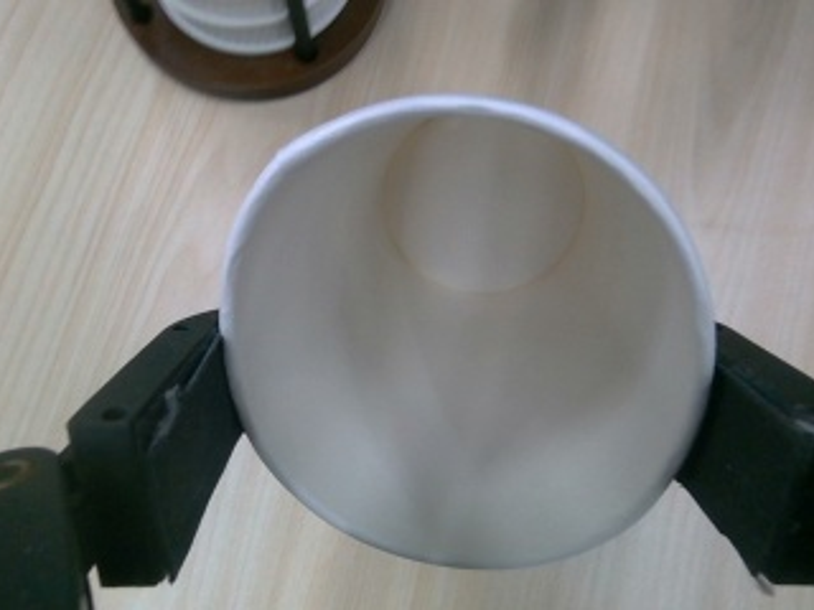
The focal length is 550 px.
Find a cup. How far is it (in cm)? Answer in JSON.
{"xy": [466, 311], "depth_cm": 14.7}
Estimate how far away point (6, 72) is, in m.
0.212
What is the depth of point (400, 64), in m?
0.219
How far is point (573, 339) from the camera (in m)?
0.117
